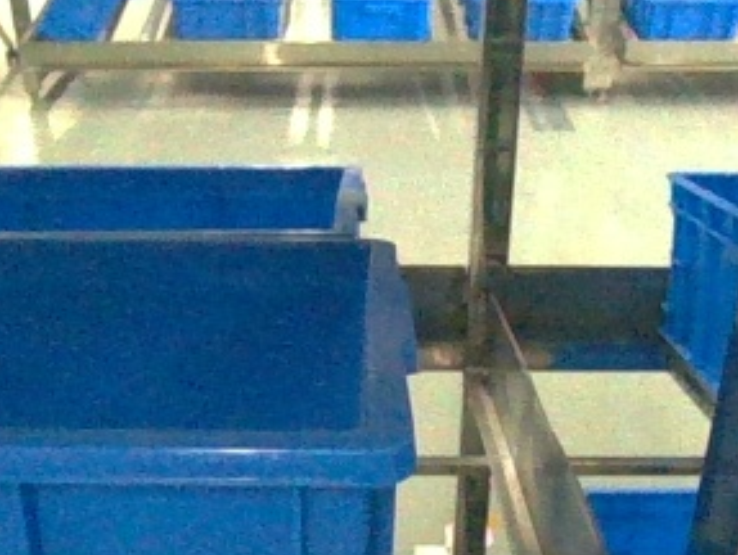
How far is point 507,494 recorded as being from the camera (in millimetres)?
781

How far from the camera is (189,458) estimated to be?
1.191ft

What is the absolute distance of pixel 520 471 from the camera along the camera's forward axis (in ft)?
2.575

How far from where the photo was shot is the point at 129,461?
1.196ft

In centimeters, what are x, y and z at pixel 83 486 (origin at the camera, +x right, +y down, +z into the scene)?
(-10.4, 7.7, 37.7)

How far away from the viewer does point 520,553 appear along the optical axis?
0.716 meters

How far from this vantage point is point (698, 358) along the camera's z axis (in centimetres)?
95.1

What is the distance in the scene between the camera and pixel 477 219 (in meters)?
1.015

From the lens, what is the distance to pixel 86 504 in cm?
38.0

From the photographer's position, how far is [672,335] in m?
1.021
